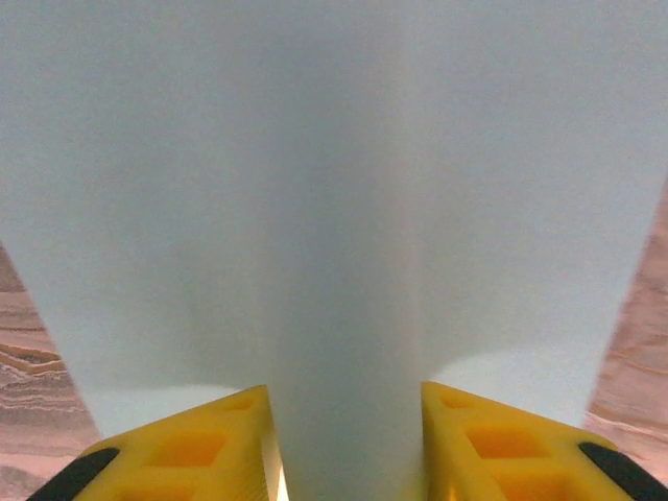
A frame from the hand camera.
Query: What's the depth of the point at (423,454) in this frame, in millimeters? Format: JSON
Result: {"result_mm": 84}
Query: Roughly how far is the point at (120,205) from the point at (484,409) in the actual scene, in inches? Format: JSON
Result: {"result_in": 3.2}
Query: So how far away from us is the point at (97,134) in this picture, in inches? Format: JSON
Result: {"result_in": 3.0}
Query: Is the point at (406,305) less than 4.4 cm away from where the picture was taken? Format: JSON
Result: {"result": false}
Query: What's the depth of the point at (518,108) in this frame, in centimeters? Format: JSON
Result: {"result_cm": 8.2}
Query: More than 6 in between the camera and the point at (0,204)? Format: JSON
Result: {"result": false}
